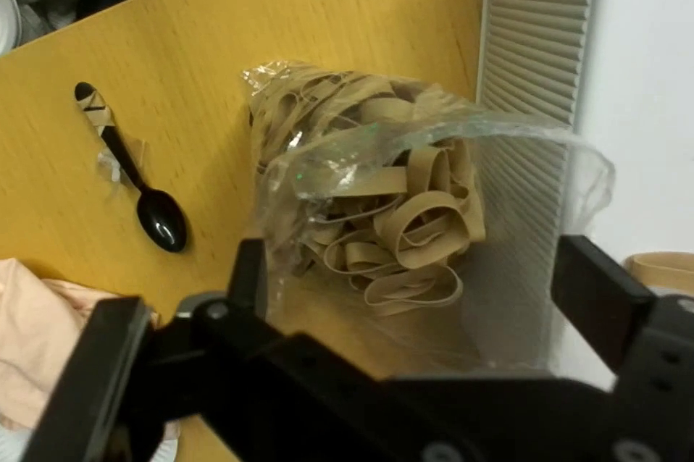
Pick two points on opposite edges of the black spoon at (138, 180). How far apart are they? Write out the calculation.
Actual size ≈ 15.7 cm
Opposite edges: (80, 83), (180, 250)
Size in pixels = √((180 - 80)² + (250 - 83)²) = 195 px
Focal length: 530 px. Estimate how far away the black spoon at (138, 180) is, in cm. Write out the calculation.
Depth = focal length × actual size / size in pixels = 530 × 15.7 / 195 = 42.7 cm
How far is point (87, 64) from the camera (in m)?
0.416
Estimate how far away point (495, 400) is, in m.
0.095
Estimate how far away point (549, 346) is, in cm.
30.3
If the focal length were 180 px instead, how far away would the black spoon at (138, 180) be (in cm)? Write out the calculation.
Depth = focal length × actual size / size in pixels = 180 × 15.7 / 195 = 14.5 cm
